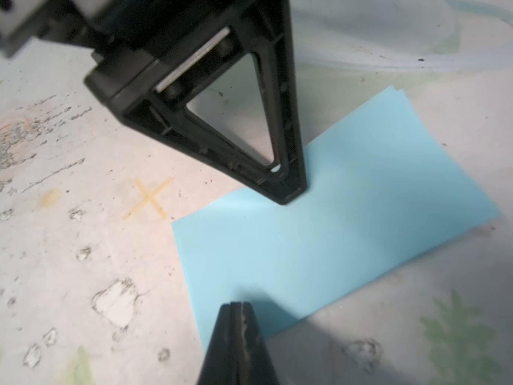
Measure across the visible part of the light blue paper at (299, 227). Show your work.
Actual span: about 13.6 cm
Edges: (187, 286), (445, 152)
Span in the image = sqrt((445 - 187)^2 + (286 - 152)^2) = 291 px
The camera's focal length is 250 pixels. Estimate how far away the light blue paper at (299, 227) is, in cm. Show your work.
Depth = focal length * actual span / span in the image = 250 * 13.6 / 291 = 11.7 cm
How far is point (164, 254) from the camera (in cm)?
11.9
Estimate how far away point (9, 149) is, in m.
0.177
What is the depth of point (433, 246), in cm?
10.2
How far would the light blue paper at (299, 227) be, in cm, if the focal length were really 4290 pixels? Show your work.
Depth = focal length * actual span / span in the image = 4290 * 13.6 / 291 = 200.5 cm
